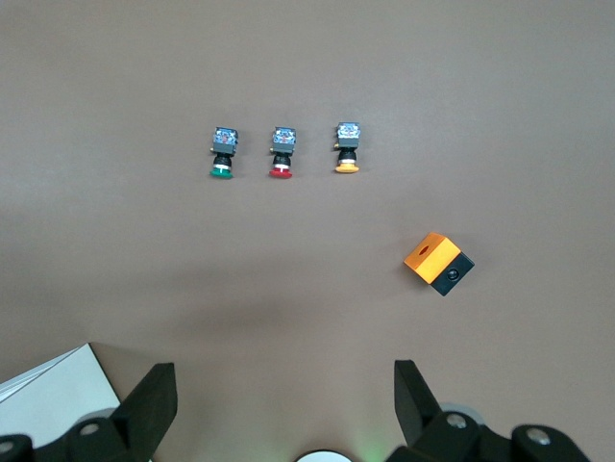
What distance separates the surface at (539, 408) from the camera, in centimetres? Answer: 69 centimetres.
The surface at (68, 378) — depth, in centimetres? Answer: 59 centimetres.
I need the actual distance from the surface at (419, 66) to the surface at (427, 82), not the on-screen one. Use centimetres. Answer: 3 centimetres.
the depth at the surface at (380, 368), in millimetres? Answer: 681 millimetres.
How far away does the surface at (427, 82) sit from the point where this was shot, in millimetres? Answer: 618 millimetres.
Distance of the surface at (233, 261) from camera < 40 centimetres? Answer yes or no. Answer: No.
